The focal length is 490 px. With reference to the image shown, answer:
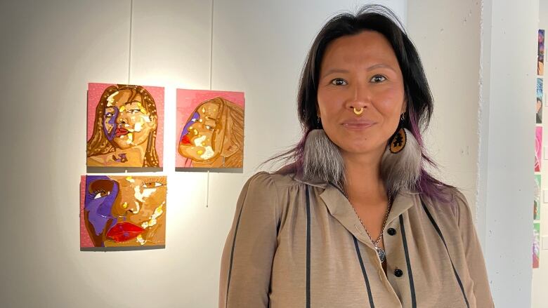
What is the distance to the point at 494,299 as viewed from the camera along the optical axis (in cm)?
222

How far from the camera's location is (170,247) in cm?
264

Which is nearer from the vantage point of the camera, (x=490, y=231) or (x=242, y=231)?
(x=242, y=231)

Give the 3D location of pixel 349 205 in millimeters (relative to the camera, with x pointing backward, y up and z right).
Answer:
(-1241, -130, 191)

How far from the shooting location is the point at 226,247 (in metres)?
1.24

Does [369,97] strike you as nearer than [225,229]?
Yes

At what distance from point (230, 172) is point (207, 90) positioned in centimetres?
48

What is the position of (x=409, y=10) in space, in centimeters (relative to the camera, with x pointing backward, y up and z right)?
(-285, 84, 79)

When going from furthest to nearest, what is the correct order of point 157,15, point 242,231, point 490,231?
1. point 157,15
2. point 490,231
3. point 242,231

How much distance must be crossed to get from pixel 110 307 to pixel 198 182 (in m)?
0.78

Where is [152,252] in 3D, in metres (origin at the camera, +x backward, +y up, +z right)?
(-2.60, -0.52, -0.65)

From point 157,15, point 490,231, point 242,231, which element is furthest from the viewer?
point 157,15

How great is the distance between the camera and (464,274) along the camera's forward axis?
4.10 feet

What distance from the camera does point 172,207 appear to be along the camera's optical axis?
2.65 meters

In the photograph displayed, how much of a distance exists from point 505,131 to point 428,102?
1.07m

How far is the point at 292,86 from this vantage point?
9.46ft

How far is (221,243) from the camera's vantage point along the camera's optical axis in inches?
108

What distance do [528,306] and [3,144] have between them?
2.62 meters

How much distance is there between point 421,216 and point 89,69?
189 cm

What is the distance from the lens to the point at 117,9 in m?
2.55

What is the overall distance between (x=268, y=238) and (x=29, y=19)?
1941mm

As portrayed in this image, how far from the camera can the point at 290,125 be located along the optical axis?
113 inches
